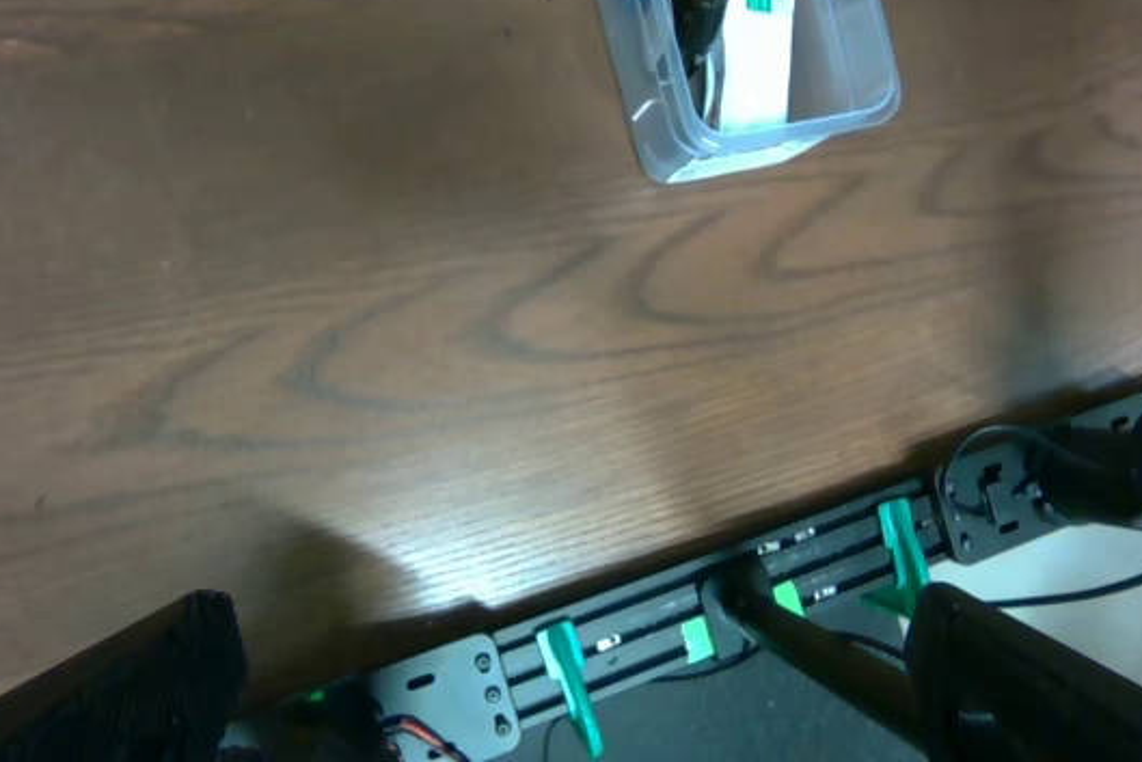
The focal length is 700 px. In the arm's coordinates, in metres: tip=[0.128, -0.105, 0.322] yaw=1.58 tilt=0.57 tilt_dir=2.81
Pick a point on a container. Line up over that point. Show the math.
Container: at (847, 91)
Spot straight below the gripper: (435, 470)
Gap right in the picture: about 0.234 m
Gap up in the picture: about 0.229 m
Picture right, in the arm's axes = (cos(yaw), sin(yaw)) = (cos(1.58), sin(1.58)) = (-0.009, 1.000)
Picture up, in the arm's axes = (-sin(yaw), cos(yaw)) = (-1.000, -0.009)
Move = gap right * picture right + gap up * picture up = 0.234 * (-0.009, 1.000) + 0.229 * (-1.000, -0.009) = (-0.231, 0.232) m
New position = tip + move = (0.128, -0.105) + (-0.231, 0.232) = (-0.103, 0.127) m
Distance to move = sqrt((-0.231)^2 + 0.232^2) = 0.327 m
Lined up before the move (within 0.02 m)? 0.327 >= 0.02, so no
